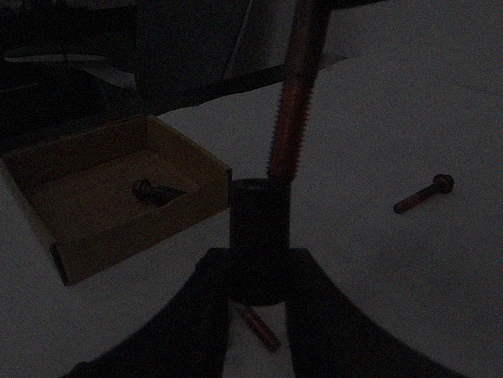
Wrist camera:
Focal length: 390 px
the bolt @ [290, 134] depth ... 12 centimeters
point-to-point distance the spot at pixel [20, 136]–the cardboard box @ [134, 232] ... 28 centimeters
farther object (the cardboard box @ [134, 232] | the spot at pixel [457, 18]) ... the spot at pixel [457, 18]
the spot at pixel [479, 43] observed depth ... 59 centimeters
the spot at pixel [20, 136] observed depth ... 48 centimeters
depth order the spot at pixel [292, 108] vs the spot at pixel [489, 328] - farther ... the spot at pixel [489, 328]
